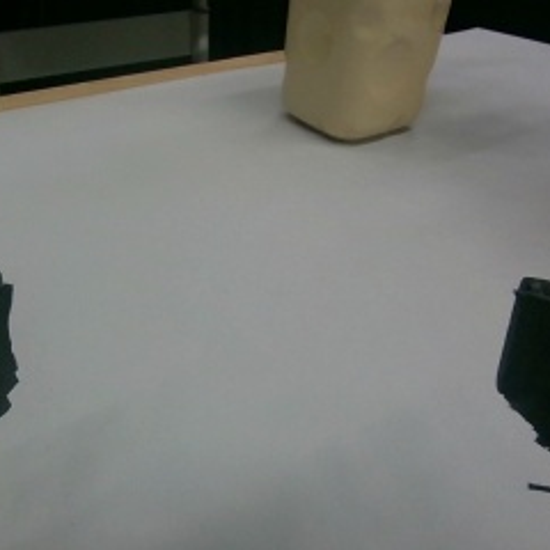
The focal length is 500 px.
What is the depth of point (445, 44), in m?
0.56
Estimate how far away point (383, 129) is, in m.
0.35
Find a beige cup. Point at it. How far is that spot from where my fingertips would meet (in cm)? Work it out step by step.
Where the fingertips would meet: pixel (251, 308), depth ~ 11.4 cm
Beige cup: pixel (358, 63), depth ~ 30.8 cm
Ahead = object depth - fingertip depth = 30.8 - 11.4 = 19.4 cm
Right of the fingertips ~ 8.4 cm
Down from the fingertips ~ -14.0 cm
Total distance = sqrt(ahead**2 + right**2 + down**2) = sqrt(19.4**2 + 8.4**2 + (-14.0)**2) = 25.4 cm
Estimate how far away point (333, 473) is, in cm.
15.7
